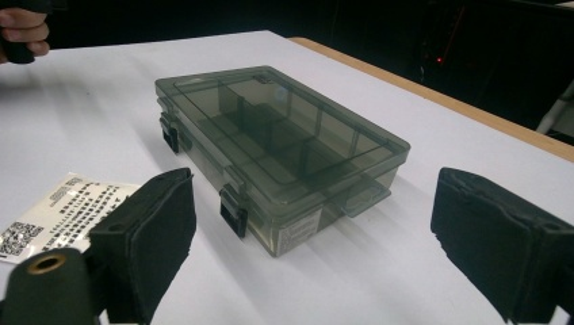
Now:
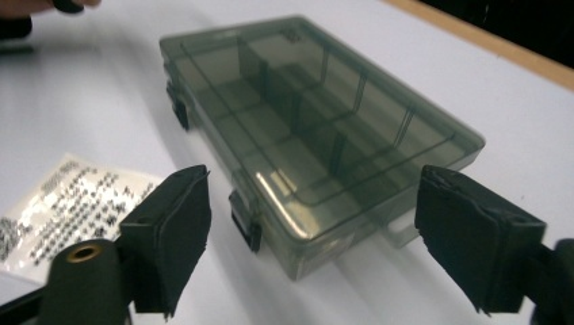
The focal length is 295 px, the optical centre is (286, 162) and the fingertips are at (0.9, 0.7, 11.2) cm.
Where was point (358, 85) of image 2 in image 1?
[316, 116]
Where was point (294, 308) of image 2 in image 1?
[276, 277]
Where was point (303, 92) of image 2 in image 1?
[274, 124]
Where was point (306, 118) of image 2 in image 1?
[278, 141]
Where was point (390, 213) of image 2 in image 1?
[346, 196]
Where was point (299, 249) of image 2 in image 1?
[280, 215]
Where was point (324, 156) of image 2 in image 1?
[293, 168]
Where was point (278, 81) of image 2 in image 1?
[253, 116]
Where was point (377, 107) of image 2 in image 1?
[332, 131]
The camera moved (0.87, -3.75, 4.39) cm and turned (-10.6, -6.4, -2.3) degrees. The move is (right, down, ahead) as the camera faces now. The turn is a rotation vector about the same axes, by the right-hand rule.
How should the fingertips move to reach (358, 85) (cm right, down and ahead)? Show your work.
Same point in image 1: (316, 116)
Lens distortion: small
Corrected for the turn = (316, 116) rotated by (10.6, 6.4, 2.3) degrees = (355, 58)
Parallax in y = 58 - 85 = -27 px
Pixels from centre = 58 - 162 = -104 px
Depth = (focal length * move down - pixels from centre * move ahead) / parallax = (295 * (-3.75) - (-104) * 4.39) / (-27) = (-1106.25 - (-456.56)) / (-27) = -649.69 / (-27) = 24.1 cm
Right of the camera = (x - centre x) * depth / focal length = (358 - 286) * 24.1 / 295 = 5.9 cm
Down from the camera = (y - centre y) * depth / focal length = (85 - 162) * 24.1 / 295 = -6.3 cm
From the fingertips = (right, down, depth) - fingertips = (5.9, -6.3, 24.1) - (0.9, 0.7, 11.2) = (5.0, -7.0, 12.9) cm
If I closed now, would that point be between the fingertips? no
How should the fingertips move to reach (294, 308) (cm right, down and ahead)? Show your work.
Same point in image 1: (276, 277)
Lens distortion: small
Corrected for the turn = (276, 277) rotated by (10.6, 6.4, 2.3) degrees = (305, 218)
Parallax in y = 218 - 308 = -90 px
Pixels from centre = 218 - 162 = 56 px
Depth = (focal length * move down - pixels from centre * move ahead) / parallax = (295 * (-3.75) - 56 * 4.39) / (-90) = (-1106.25 - 245.84) / (-90) = -1352.09 / (-90) = 15.0 cm
Right of the camera = (x - centre x) * depth / focal length = (294 - 286) * 15.0 / 295 = 0.4 cm
Down from the camera = (y - centre y) * depth / focal length = (308 - 162) * 15.0 / 295 = 7.4 cm
From the fingertips = (right, down, depth) - fingertips = (0.4, 7.4, 15.0) - (0.9, 0.7, 11.2) = (-0.5, 6.7, 3.8) cm
If I closed now, would that point be between the fingertips? no
